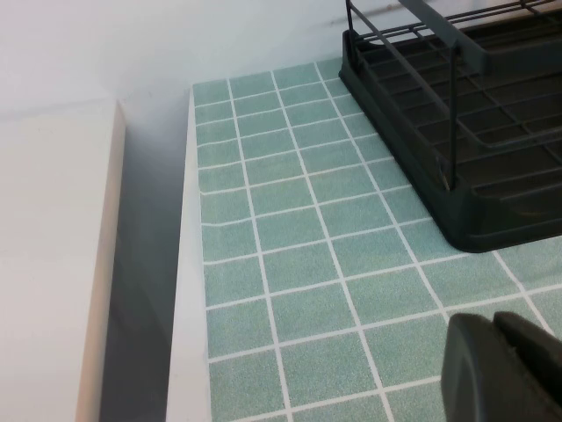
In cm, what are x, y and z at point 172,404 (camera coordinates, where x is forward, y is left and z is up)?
(30.2, 6.2, -10.6)

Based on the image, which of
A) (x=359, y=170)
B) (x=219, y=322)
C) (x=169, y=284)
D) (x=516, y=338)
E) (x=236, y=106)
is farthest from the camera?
(x=169, y=284)

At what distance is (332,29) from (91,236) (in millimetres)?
346

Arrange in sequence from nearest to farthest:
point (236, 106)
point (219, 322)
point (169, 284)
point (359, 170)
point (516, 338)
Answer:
point (516, 338) < point (219, 322) < point (359, 170) < point (236, 106) < point (169, 284)

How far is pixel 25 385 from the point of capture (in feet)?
1.093

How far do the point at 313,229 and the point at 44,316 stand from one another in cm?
20.1

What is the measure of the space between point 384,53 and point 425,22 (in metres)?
0.244

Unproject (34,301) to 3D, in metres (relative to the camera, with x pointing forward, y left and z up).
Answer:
(0.390, 0.180, -0.062)

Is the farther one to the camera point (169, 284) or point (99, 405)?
point (169, 284)

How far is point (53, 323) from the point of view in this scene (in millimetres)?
372

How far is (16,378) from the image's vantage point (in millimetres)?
338

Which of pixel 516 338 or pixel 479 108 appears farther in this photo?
pixel 479 108

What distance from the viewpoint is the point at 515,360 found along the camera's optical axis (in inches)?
3.61

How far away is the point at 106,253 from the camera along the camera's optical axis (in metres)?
0.447

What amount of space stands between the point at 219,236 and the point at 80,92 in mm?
311

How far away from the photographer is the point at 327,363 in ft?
1.003

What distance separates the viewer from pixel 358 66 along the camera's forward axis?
1.775 feet

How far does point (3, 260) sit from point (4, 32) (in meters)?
0.267

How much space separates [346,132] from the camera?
50.2 cm

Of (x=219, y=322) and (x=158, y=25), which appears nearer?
(x=219, y=322)

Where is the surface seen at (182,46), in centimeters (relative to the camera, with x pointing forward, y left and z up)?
(59.0, 11.2, 18.7)

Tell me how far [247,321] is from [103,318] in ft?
0.421

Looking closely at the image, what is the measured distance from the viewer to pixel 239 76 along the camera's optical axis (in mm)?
624
